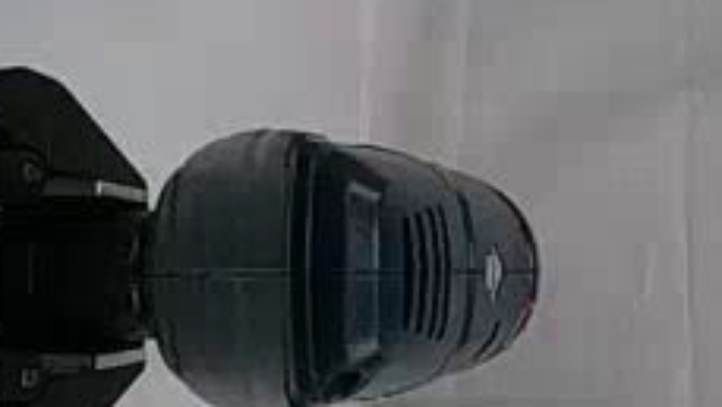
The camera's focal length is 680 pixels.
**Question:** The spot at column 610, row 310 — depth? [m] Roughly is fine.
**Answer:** About 0.79 metres

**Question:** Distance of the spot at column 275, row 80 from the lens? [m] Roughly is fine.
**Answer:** About 0.55 metres

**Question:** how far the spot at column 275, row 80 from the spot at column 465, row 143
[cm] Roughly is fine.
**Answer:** About 37 centimetres

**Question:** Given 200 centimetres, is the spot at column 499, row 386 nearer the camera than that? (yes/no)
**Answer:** Yes

